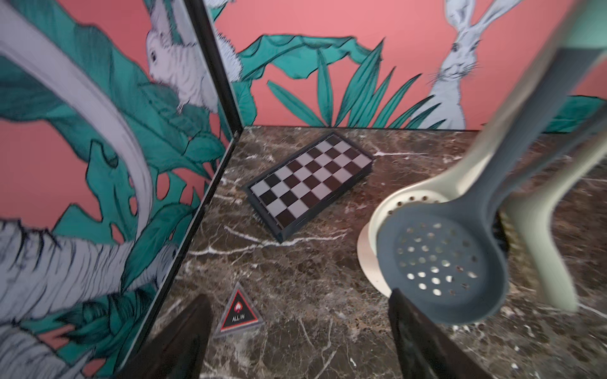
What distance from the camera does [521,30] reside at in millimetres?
401

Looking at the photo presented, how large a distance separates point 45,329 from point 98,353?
0.087m

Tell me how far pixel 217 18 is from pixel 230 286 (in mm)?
495

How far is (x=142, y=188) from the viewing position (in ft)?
1.112

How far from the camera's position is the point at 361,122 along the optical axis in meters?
0.577

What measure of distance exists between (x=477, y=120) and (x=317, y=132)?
15.78 inches

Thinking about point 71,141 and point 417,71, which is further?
point 417,71

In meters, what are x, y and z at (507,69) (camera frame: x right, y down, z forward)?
(0.442, -0.225, 0.447)

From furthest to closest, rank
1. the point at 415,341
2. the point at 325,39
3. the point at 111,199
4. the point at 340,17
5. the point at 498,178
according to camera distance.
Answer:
the point at 325,39, the point at 340,17, the point at 111,199, the point at 498,178, the point at 415,341

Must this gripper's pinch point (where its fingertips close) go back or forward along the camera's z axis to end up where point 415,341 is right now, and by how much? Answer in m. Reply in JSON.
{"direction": "back", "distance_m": 0.020}

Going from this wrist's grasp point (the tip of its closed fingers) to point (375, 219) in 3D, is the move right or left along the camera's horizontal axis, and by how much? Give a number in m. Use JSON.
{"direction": "right", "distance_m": 0.079}

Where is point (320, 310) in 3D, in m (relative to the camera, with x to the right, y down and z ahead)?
(0.032, 0.170, 0.304)

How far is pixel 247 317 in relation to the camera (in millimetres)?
304

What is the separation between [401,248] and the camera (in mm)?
221

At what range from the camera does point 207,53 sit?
476 mm

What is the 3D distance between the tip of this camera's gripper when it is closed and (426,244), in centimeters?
17.0

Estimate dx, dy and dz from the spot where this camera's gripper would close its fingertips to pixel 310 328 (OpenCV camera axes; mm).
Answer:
(17, 136, 197)

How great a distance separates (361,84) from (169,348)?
0.551m

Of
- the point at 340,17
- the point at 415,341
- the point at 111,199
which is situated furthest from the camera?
the point at 340,17

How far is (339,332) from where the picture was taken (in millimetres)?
287

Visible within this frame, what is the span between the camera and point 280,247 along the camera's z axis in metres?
0.368

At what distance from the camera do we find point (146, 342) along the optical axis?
28.9cm

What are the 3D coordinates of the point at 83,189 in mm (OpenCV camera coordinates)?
(-260, 7, 257)

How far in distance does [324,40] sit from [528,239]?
451 mm

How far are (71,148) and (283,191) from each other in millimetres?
282

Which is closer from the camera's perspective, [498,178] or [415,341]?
[415,341]

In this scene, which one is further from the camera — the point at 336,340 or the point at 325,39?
the point at 325,39
